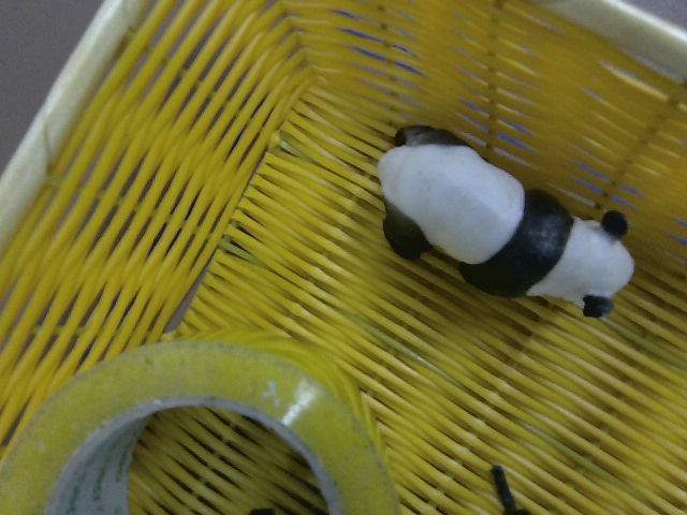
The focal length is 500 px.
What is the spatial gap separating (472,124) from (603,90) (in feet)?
0.15

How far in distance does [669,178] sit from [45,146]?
180 mm

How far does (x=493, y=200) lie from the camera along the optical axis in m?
0.14

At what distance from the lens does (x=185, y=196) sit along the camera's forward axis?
0.586 ft

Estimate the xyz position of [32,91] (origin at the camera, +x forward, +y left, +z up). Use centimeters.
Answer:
(21.3, 13.4, 7.1)

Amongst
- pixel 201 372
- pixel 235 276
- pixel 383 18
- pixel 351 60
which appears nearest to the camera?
pixel 201 372

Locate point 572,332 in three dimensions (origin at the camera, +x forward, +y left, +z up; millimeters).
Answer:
(178, -82, -27)

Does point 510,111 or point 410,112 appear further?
point 410,112

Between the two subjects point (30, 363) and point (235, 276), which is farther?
point (235, 276)

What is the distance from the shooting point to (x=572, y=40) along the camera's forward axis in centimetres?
12.5

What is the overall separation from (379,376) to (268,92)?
0.375ft

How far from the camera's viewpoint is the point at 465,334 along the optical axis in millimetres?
183

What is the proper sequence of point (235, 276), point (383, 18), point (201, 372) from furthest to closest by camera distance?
1. point (235, 276)
2. point (383, 18)
3. point (201, 372)

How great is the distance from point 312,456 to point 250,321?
74 millimetres

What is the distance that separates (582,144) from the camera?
15.2 cm

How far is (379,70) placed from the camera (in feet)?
0.56

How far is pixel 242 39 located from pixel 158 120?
0.130ft

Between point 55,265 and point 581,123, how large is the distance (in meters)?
0.17

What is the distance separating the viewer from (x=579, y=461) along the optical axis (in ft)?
0.58

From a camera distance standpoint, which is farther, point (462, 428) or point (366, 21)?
point (462, 428)

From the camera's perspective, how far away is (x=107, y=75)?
0.477 ft

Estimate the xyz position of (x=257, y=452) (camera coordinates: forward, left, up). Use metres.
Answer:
(0.185, 0.032, -0.074)

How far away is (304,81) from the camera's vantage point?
19.0 centimetres
